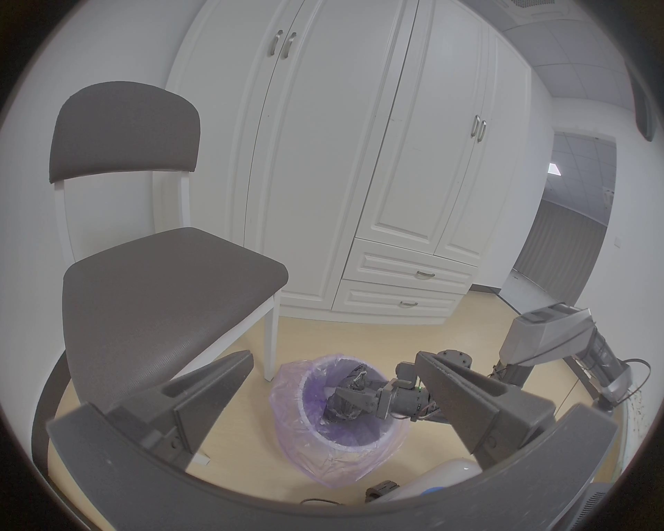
The front-to-back separation from the spot at pixel x=317, y=421 back to the spot at pixel x=257, y=248 is 14 inches.
The front-to-back separation from the spot at pixel x=274, y=319 back to the spot at pixel x=404, y=305 is 19 inches.
The front-to-back separation from the spot at pixel x=372, y=143 back to the spot at pixel x=330, y=346 is 9 inches.
The distance between the lens and the spot at pixel x=462, y=300 is 57 inches.
Measured in 3D, the distance from the spot at pixel x=404, y=305 to the spot at pixel x=317, y=421 is 29 inches.
